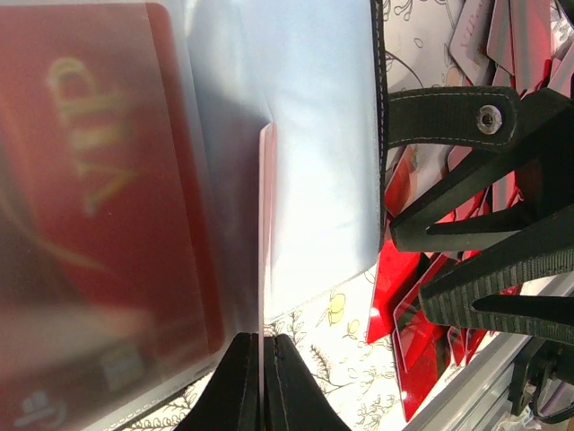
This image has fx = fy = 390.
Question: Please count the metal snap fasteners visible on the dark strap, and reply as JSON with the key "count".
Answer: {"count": 1}

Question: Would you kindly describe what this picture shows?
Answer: A black gripper holds a thin card edge-on over an open holder with clear sleeves, one containing a red card marked VIP, while more red cards lie on a patterned surface to the right.

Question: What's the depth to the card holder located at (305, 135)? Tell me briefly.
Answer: About 0.112 metres from the camera.

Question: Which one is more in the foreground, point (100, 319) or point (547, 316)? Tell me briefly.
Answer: Point (100, 319), by the look of it.

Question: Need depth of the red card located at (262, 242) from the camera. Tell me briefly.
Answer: Approximately 0.106 metres.

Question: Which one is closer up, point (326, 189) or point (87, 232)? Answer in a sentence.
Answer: Point (87, 232) is the nearer one.

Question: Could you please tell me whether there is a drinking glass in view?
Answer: No, there isn't.

